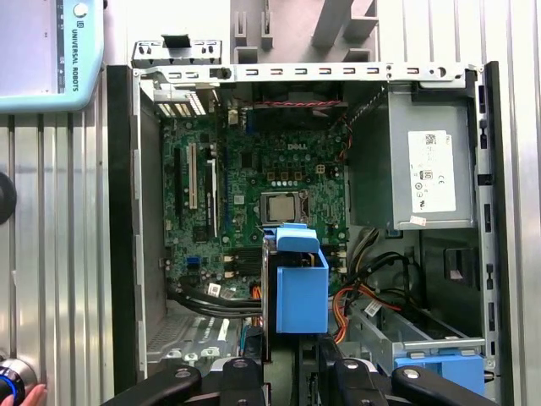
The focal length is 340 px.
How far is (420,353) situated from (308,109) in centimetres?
25.4

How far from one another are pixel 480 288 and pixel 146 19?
0.530 meters

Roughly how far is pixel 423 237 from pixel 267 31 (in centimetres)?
35.2

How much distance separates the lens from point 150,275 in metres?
0.390

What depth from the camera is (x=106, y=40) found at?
0.464 m

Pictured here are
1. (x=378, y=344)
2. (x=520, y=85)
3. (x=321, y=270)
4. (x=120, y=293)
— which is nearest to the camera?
(x=321, y=270)

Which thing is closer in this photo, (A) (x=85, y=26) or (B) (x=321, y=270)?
(B) (x=321, y=270)

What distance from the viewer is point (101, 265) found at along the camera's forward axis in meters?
0.456

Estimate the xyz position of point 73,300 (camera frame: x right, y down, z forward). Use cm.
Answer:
(-27.0, 12.8, 45.4)

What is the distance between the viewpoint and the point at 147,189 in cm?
38.9

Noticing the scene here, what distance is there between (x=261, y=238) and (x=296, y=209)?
0.060m

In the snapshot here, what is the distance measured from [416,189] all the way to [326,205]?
15.2 cm

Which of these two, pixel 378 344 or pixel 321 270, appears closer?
pixel 321 270

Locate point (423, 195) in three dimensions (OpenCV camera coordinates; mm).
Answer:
(145, -11, 317)

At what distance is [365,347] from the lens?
1.256ft

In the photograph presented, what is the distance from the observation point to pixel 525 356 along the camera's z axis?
48.0 centimetres

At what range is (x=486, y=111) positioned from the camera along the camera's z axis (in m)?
0.311

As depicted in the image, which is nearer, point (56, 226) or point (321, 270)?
point (321, 270)

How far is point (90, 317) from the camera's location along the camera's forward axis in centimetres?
45.5

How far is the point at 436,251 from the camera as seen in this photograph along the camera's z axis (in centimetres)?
42.3

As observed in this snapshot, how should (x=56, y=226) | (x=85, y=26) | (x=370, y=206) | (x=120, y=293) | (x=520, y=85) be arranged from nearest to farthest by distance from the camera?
(x=120, y=293), (x=370, y=206), (x=85, y=26), (x=56, y=226), (x=520, y=85)

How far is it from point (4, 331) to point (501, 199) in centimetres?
61.6

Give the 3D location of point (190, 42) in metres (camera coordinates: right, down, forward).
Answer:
(-0.083, -0.170, 0.343)
